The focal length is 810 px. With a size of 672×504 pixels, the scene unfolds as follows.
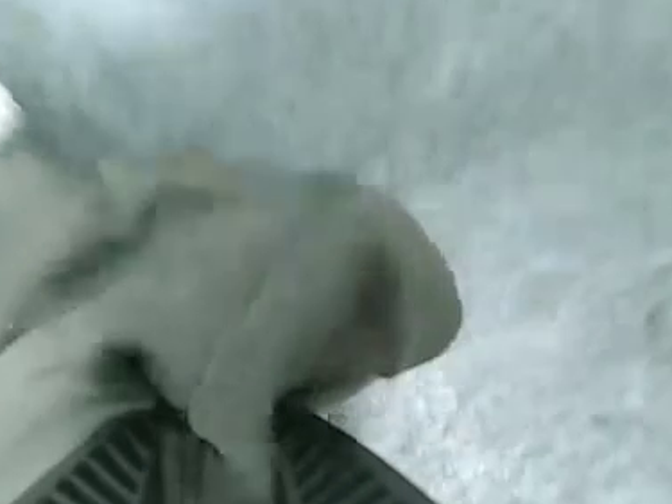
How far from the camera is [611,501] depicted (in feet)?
0.596

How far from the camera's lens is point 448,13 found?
6.16 inches

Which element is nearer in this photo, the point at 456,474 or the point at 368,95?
the point at 368,95

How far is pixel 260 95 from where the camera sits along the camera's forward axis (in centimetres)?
16.1

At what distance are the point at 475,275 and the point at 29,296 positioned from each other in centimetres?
9.0

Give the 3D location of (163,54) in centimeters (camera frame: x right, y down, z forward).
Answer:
(-3.4, -3.9, 15.9)

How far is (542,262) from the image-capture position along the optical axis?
0.169 m

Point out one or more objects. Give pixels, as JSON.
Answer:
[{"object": "olive-grey shirt", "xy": [291, 289]}]

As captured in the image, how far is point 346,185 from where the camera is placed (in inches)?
6.48

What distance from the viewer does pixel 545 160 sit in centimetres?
16.4

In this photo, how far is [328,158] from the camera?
6.45 inches

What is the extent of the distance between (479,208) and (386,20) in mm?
41

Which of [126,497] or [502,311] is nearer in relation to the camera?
[126,497]

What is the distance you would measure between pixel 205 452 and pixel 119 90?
0.074 meters

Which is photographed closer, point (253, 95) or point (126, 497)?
point (126, 497)

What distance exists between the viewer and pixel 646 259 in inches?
6.63

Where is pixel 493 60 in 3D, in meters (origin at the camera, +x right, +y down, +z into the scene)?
(0.030, -0.037, 0.159)
